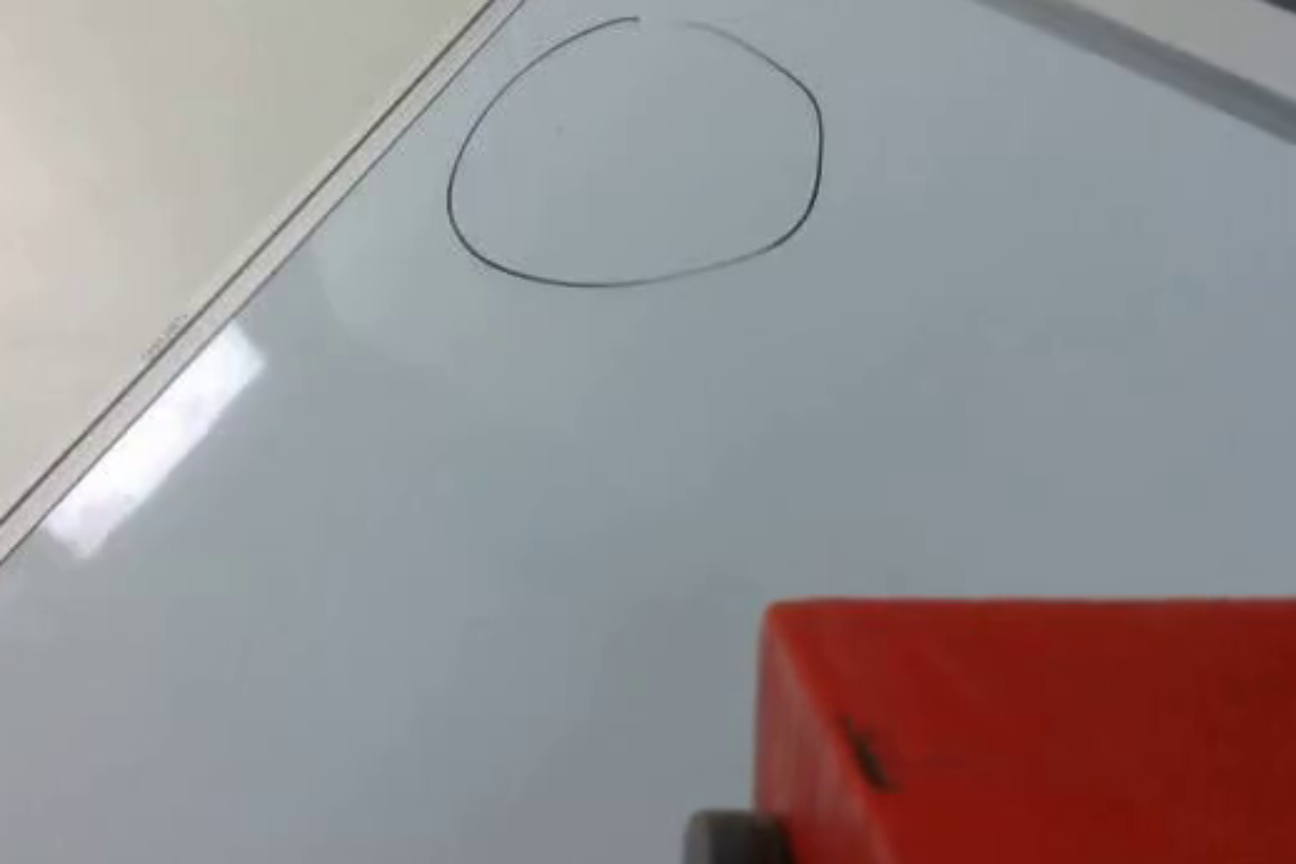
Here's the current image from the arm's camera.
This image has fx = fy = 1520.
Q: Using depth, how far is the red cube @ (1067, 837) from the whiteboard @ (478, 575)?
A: Roughly 15.5 inches.
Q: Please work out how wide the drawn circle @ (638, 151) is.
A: I'd estimate 5.1 inches.
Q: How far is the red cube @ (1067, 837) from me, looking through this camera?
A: That's 3.2 inches.
